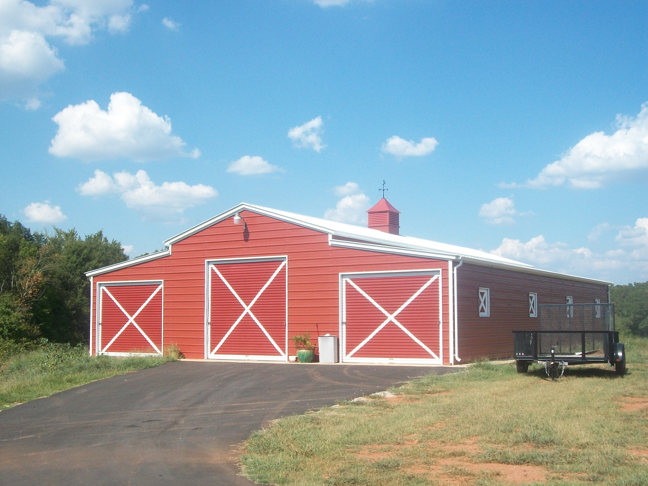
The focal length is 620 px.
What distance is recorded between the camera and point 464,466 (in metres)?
6.45

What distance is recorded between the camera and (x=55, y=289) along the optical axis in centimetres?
4059

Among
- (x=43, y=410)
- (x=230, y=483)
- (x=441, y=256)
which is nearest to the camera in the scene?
(x=230, y=483)

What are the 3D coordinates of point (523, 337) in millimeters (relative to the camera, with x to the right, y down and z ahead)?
(4370, 2068, 13508)

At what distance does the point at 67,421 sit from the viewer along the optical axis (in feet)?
34.3

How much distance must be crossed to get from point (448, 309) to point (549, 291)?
28.2 ft

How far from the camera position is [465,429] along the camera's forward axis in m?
8.02

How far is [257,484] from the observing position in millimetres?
6277

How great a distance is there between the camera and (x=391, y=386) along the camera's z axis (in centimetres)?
1257

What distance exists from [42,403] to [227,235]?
8915 mm

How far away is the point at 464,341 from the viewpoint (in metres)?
16.9

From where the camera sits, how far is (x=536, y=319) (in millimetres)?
22062

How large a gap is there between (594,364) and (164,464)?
1178 centimetres

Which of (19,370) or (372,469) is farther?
(19,370)

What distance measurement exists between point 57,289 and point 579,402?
38144 millimetres

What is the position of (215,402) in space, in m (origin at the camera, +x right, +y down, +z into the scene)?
(-2.03, 3.00, 11.62)

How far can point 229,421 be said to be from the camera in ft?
31.9

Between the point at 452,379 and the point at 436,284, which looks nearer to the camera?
the point at 452,379

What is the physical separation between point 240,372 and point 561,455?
10.2m

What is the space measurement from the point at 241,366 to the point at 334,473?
1117 cm

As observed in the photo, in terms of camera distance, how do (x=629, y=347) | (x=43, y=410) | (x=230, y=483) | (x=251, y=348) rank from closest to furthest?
1. (x=230, y=483)
2. (x=43, y=410)
3. (x=251, y=348)
4. (x=629, y=347)

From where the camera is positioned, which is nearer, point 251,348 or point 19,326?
point 251,348

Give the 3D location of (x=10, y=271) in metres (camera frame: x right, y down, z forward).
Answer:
(-18.41, 1.65, 36.25)
